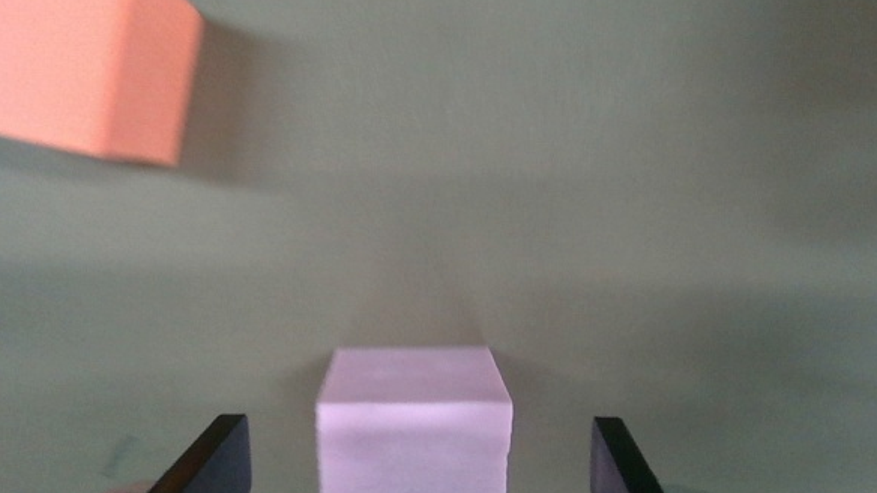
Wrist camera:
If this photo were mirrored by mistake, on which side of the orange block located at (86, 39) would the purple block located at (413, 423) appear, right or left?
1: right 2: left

2

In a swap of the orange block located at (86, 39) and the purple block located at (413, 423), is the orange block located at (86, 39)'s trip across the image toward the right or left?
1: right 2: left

1

